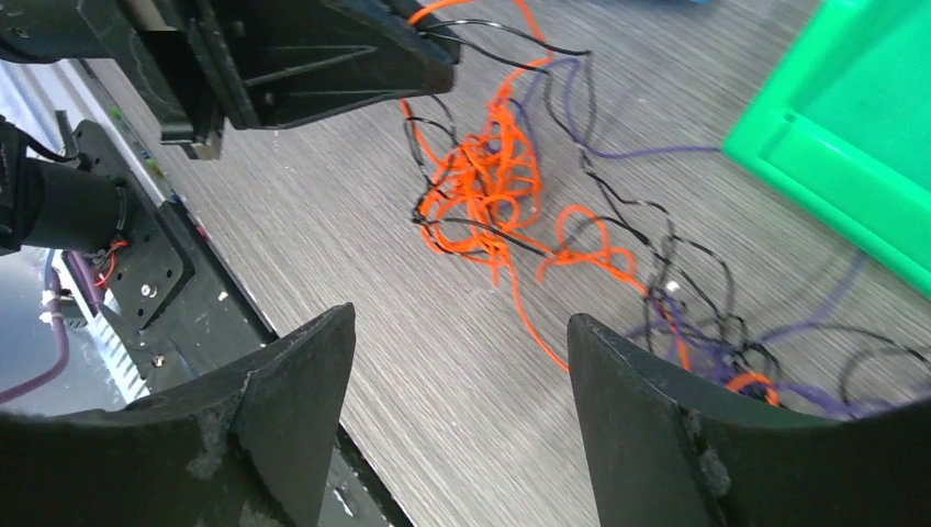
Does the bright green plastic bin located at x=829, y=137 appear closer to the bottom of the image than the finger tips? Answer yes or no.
No
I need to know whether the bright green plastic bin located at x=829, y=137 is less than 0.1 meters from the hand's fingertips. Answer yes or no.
No
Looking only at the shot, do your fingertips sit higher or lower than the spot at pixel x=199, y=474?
Higher
